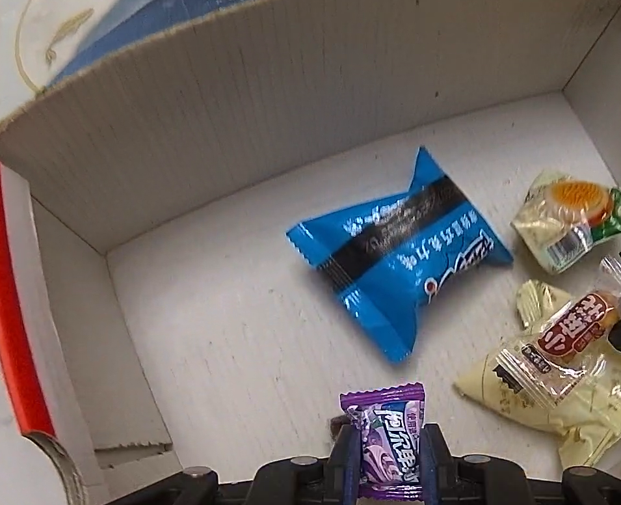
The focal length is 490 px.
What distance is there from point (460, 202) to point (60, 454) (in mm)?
177

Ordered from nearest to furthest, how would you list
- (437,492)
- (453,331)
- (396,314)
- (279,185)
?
(437,492) → (396,314) → (453,331) → (279,185)

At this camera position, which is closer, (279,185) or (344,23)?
(344,23)

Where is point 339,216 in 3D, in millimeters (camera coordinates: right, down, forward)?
(12, -15, 200)

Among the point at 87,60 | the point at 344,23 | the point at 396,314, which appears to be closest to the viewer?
the point at 344,23

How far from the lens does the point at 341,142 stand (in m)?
0.236

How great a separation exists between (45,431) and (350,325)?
0.142 metres

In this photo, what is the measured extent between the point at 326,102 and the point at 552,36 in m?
0.117

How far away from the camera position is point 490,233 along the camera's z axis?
0.204 m

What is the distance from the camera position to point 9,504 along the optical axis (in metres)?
0.196

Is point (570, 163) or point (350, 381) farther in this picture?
point (570, 163)

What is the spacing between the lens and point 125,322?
22.2cm

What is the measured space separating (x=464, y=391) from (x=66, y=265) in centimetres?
17.6

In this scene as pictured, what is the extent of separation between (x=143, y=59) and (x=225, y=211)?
104 millimetres

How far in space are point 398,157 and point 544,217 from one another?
0.080m

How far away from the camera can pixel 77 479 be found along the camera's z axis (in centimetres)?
11.2

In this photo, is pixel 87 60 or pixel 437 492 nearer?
pixel 437 492

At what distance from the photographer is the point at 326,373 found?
0.695 ft

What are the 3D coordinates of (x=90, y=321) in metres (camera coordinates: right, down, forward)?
(-0.087, 0.024, 0.177)

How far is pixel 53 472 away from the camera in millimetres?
202

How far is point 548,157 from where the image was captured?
0.800 ft

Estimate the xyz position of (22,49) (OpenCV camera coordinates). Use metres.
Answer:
(-0.214, -0.153, 0.288)

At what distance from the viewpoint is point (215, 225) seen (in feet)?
0.770
